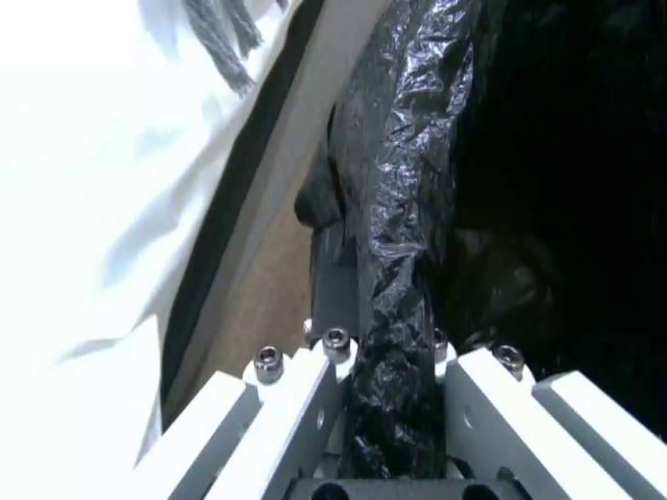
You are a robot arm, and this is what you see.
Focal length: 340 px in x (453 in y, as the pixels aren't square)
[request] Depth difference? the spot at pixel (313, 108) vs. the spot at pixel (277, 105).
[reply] 20.1 centimetres
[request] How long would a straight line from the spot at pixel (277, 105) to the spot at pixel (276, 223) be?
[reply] 21.1 centimetres
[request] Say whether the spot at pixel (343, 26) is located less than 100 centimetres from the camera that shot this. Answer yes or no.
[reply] yes
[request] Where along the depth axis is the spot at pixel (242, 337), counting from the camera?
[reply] 55.6 centimetres
